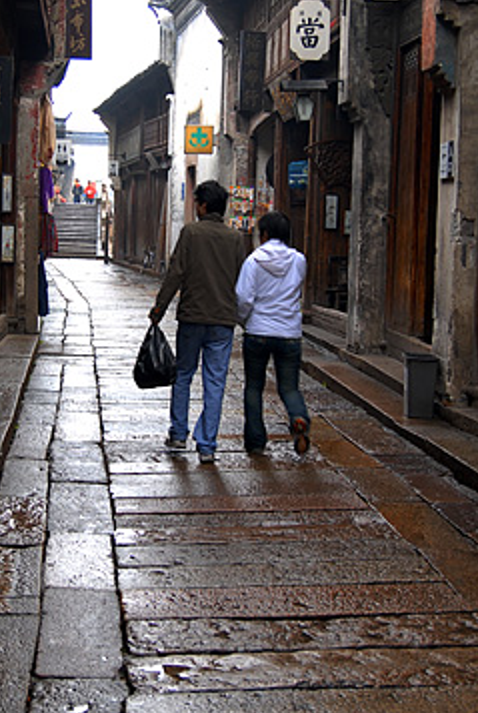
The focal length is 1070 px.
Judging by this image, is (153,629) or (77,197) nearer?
(153,629)

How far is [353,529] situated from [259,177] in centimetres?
1459

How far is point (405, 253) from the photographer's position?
10.7 m

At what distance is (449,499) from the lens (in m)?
6.27

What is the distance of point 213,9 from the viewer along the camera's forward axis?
20.8m

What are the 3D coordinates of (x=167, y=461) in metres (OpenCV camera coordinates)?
(-0.47, 0.68, 6.98)

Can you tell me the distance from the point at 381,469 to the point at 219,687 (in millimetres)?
3429

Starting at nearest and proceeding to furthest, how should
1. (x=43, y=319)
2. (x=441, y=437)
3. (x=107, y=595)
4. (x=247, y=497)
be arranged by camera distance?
(x=107, y=595)
(x=247, y=497)
(x=441, y=437)
(x=43, y=319)

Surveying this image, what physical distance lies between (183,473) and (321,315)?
7669 millimetres

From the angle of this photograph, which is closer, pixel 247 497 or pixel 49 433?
pixel 247 497

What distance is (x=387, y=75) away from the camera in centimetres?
1129

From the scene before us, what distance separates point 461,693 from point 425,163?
23.4 ft

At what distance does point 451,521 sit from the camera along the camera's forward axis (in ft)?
19.1

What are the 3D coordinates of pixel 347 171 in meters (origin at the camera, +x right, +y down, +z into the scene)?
(1.39, -2.38, 13.66)

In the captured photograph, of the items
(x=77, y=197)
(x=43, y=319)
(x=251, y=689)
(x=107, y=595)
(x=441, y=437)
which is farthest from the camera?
(x=77, y=197)

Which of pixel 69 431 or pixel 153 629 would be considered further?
pixel 69 431

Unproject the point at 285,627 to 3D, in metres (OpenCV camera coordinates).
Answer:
(0.18, 1.05, 4.26)

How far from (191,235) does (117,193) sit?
107ft

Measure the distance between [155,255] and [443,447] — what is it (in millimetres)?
23815

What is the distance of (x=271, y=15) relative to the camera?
1763cm

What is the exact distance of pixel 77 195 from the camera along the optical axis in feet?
185

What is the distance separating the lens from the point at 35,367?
10.8 meters

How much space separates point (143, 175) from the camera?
3323 cm
